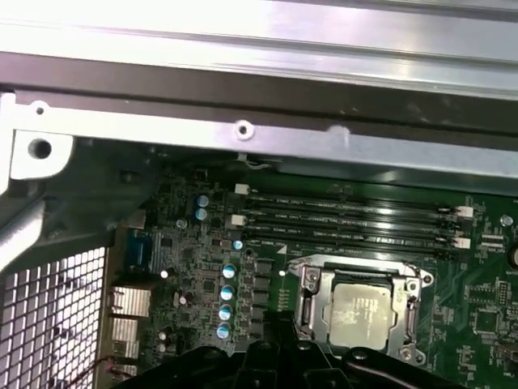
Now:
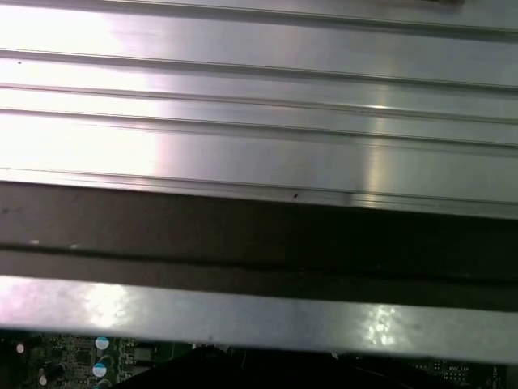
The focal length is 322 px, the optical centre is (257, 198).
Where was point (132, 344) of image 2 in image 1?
[249, 276]
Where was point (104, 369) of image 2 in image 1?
[229, 294]
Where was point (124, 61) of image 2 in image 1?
[236, 40]
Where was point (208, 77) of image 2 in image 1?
[308, 55]
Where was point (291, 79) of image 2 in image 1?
[379, 58]
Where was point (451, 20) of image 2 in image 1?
out of view
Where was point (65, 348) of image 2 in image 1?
[193, 278]
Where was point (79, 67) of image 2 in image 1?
[197, 44]
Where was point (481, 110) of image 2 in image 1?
out of view
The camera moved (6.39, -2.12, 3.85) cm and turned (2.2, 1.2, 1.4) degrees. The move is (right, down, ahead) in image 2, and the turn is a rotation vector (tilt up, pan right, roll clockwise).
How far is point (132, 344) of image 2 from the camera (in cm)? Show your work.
Same point in image 1: (249, 276)
Lens distortion: small
Without the rotation = (249, 276) rotated by (-2.2, -1.2, -1.4) degrees = (244, 290)
Parallax in x = 244 − 132 = 112 px
Pixels from centre = 244 − 257 = -13 px
Depth = (focal length × move right − pixels from centre × move ahead) ÷ parallax = (322 × 6.39 − (-13) × 3.85) ÷ 112 = (2057.58 − (-50.05)) ÷ 112 = 2107.63 ÷ 112 = 18.8 cm
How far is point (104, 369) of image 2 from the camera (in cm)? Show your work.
Same point in image 1: (229, 294)
Lens distortion: small
Without the rotation = (229, 294) rotated by (-2.2, -1.2, -1.4) degrees = (224, 309)
Parallax in x = 224 − 104 = 120 px
Pixels from centre = 224 − 257 = -33 px
Depth = (focal length × move right − pixels from centre × move ahead) ÷ parallax = (322 × 6.39 − (-33) × 3.85) ÷ 120 = (2057.58 − (-127.05)) ÷ 120 = 2184.63 ÷ 120 = 18.2 cm
